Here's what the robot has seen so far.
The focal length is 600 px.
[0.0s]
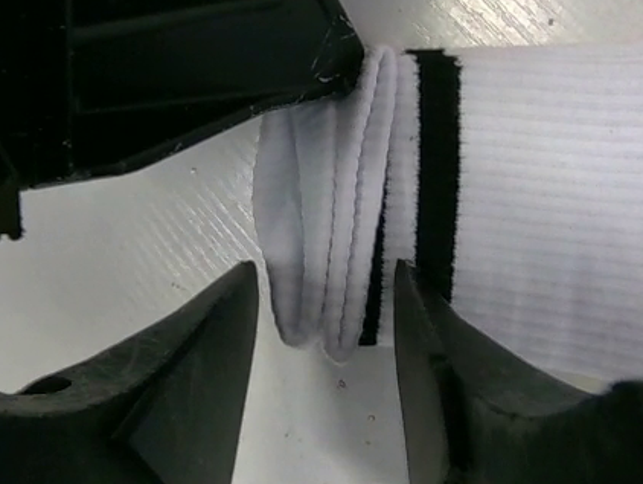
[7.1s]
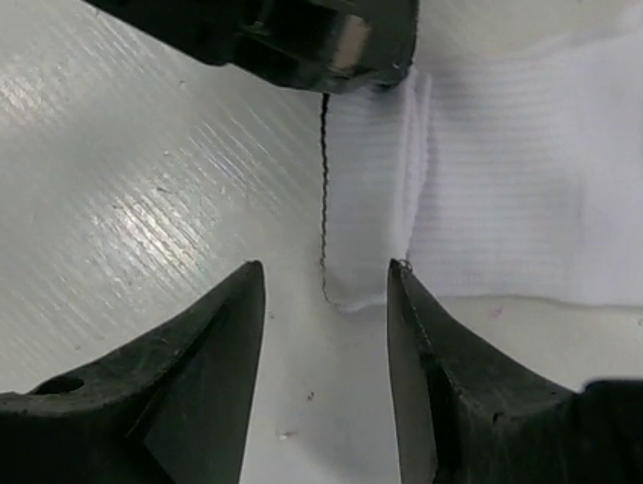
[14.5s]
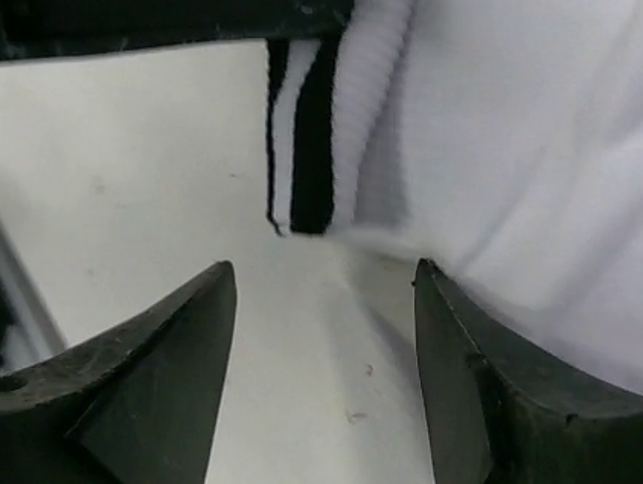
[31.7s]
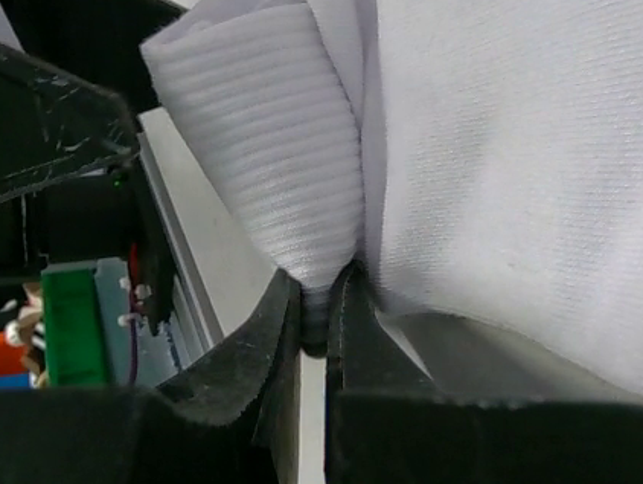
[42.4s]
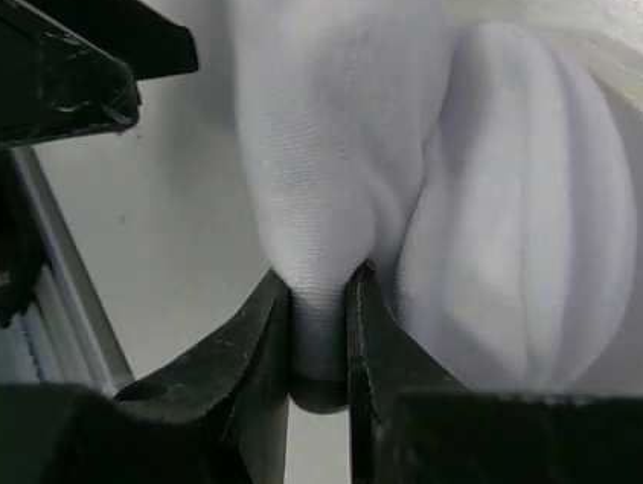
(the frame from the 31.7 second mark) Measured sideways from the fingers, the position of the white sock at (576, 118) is 4.2 cm right.
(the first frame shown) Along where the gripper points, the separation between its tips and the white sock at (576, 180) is 1.4 cm.
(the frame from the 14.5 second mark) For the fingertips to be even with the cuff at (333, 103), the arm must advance 3.2 cm.
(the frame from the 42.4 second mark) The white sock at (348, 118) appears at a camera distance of 12.2 cm.
